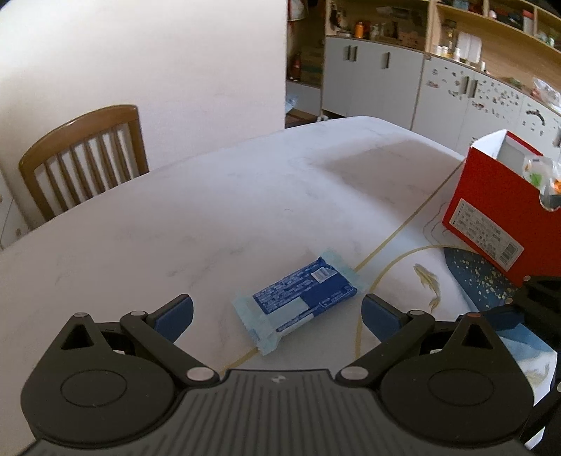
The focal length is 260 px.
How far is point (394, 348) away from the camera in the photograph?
69mm

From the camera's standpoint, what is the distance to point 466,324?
0.073 metres

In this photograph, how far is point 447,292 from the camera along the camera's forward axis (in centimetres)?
20.0

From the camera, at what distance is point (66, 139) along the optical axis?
0.529 meters

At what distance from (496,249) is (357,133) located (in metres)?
0.331

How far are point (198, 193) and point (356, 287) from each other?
207 mm

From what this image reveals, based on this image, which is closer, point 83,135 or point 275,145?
point 275,145

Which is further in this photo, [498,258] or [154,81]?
[154,81]

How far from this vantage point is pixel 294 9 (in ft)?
6.245

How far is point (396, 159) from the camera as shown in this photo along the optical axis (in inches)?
15.18

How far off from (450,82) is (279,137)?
1.724 metres

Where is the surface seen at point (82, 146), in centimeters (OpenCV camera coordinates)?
(-61.4, -28.0, 61.9)

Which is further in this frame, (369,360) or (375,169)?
(375,169)

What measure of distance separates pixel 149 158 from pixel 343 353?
0.889 m

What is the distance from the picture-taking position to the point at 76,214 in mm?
271

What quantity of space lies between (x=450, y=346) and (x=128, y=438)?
88 millimetres

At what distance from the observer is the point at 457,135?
146.0cm

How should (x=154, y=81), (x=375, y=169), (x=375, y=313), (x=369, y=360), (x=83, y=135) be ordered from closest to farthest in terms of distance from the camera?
(x=369, y=360)
(x=375, y=313)
(x=375, y=169)
(x=83, y=135)
(x=154, y=81)

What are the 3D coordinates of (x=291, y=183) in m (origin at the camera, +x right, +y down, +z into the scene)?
(0.015, -0.064, 0.317)

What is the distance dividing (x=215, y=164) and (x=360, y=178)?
0.199 metres

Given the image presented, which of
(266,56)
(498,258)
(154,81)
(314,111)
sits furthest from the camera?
(314,111)

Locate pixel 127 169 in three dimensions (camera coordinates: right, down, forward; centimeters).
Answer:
(-51.9, -22.8, 77.8)

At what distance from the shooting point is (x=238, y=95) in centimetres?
85.5
